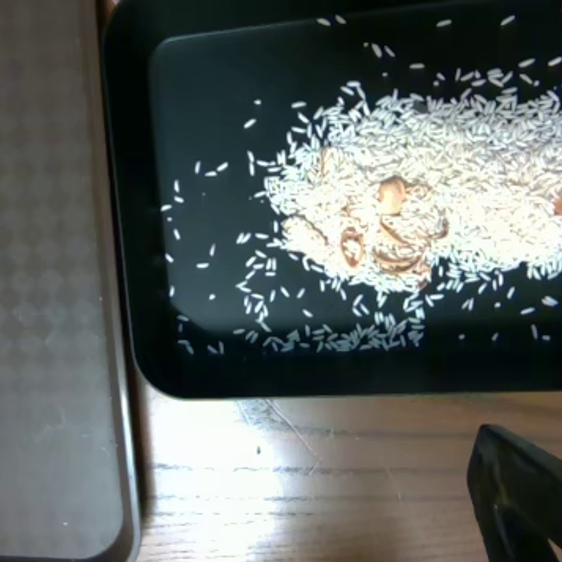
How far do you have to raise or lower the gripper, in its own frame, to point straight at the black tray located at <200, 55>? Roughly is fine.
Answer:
7 cm up.
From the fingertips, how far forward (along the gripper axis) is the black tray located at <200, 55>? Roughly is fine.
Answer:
About 21 cm.
